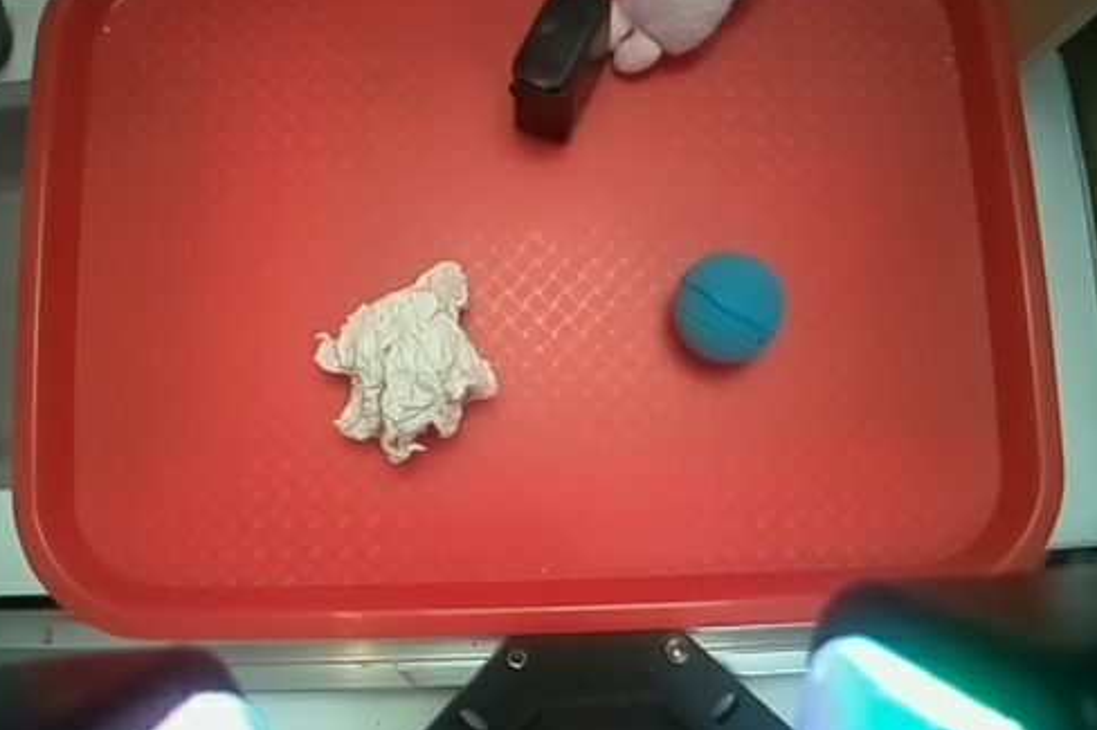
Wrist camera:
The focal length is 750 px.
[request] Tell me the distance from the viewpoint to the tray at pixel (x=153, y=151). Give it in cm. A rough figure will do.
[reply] 29 centimeters
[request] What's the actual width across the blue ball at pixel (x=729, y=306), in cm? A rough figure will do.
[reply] 4 centimeters
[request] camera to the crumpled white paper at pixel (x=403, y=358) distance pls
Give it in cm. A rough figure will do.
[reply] 24 centimeters
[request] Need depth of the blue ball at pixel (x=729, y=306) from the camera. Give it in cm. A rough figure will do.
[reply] 25 centimeters
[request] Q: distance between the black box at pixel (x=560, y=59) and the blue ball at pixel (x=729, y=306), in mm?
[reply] 104 millimeters
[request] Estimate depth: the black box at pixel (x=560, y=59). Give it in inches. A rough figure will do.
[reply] 10 inches
